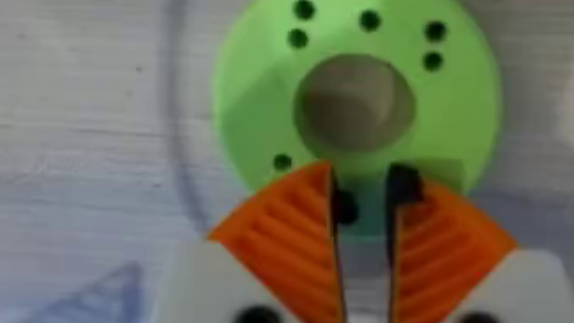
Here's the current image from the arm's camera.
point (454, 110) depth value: 19.2 centimetres
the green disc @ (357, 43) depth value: 18.6 centimetres
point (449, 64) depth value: 18.4 centimetres
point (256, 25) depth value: 19.0 centimetres
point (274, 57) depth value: 19.2 centimetres
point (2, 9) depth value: 22.0 centimetres
